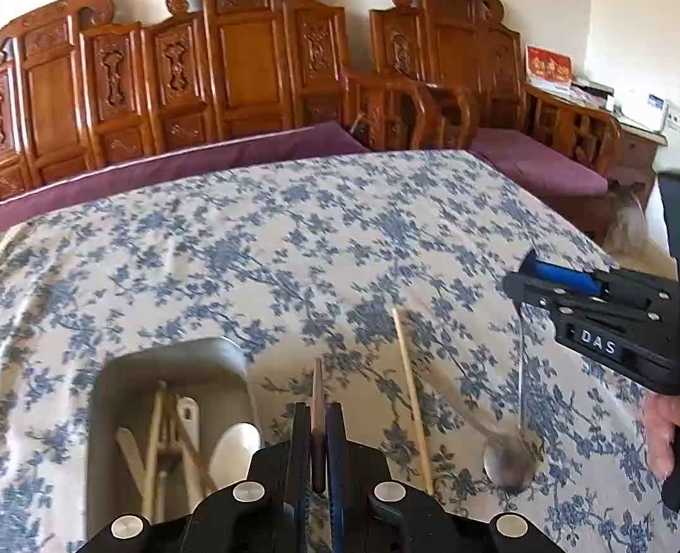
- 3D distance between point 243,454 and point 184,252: 31.4 cm
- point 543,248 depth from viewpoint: 51.7 cm
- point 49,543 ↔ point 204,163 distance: 105.6 cm
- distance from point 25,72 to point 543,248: 160.6 cm
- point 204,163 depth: 107.1 cm
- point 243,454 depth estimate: 24.2 cm
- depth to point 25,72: 90.5 cm
